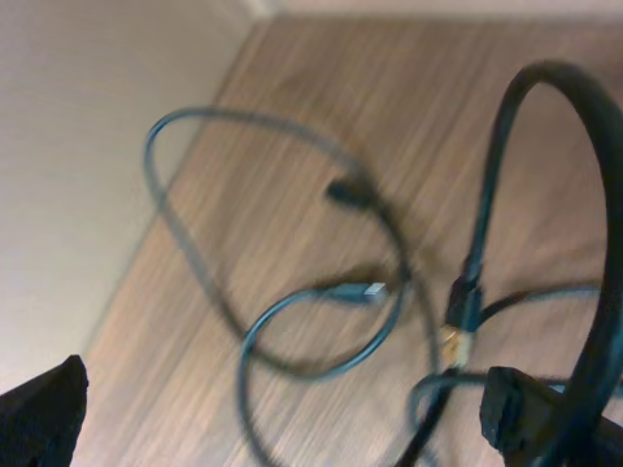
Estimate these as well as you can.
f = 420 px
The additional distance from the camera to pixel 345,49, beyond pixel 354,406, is 0.099 metres.
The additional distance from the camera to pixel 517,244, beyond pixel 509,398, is 0.157 metres.
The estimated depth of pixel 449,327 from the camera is 0.248 metres.
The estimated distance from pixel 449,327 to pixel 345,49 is 0.249 metres.
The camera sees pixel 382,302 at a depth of 0.279 metres.
